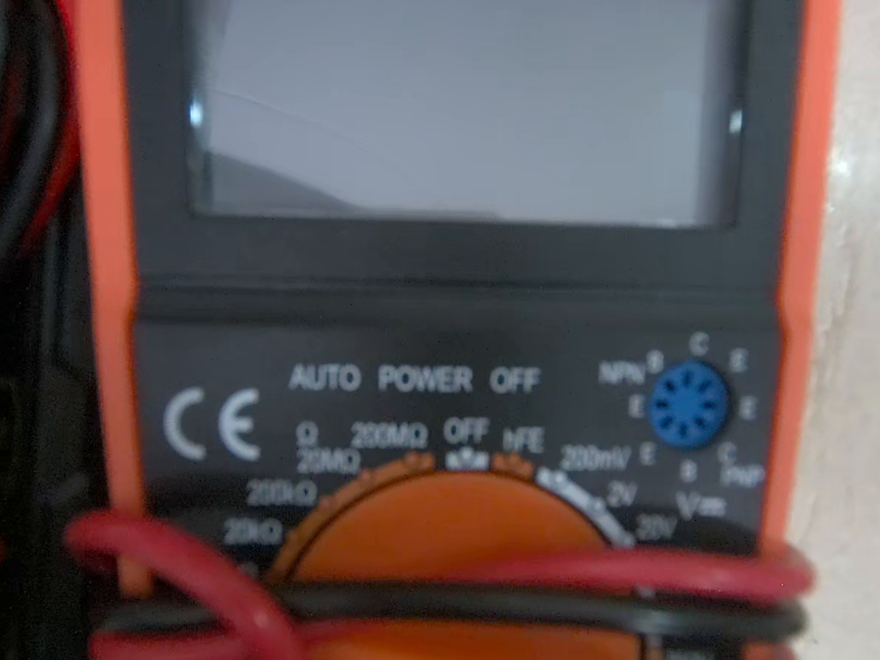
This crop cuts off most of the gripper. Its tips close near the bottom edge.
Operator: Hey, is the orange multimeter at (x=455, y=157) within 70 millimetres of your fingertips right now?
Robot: no
